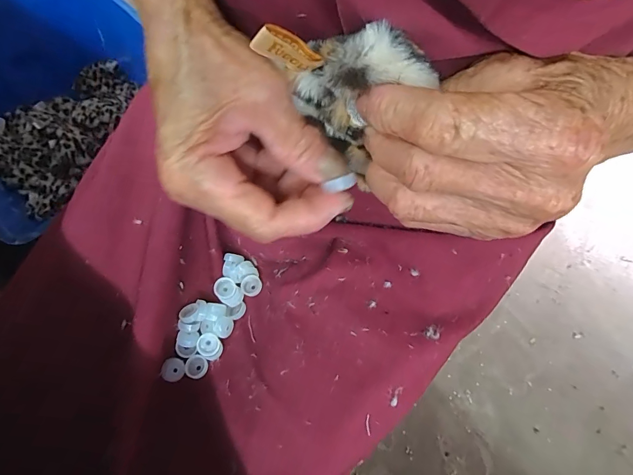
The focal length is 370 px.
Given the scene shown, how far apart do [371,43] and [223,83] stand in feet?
0.20

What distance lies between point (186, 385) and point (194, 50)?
0.724 feet

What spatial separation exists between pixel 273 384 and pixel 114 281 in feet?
0.45

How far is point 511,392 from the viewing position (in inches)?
35.36

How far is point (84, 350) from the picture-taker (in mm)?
243

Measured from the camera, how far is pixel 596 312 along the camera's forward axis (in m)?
1.04

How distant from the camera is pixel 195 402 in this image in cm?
25.5

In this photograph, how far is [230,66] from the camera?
15.0 centimetres

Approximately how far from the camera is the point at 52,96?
0.97 m

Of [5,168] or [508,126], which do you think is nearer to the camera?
[508,126]

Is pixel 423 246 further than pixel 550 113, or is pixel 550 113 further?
pixel 423 246

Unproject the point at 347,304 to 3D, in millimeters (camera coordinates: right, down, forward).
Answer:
(20, 45, 250)

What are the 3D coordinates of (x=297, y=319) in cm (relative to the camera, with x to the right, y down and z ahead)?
(-1.4, 5.6, 25.0)

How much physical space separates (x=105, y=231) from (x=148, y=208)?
0.04 metres

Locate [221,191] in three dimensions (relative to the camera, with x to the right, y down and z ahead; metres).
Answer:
(-0.042, -0.020, 0.157)

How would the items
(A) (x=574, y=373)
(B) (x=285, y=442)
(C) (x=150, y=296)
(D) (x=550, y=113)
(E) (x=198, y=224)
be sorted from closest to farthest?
(D) (x=550, y=113) → (B) (x=285, y=442) → (C) (x=150, y=296) → (E) (x=198, y=224) → (A) (x=574, y=373)

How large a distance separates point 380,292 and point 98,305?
202 millimetres

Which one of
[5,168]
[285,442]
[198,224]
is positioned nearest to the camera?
[285,442]

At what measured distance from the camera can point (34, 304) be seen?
251 mm

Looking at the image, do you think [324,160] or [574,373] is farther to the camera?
[574,373]

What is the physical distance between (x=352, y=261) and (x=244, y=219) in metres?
0.11

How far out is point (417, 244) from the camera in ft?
0.82

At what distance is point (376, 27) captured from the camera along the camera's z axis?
14.5 cm
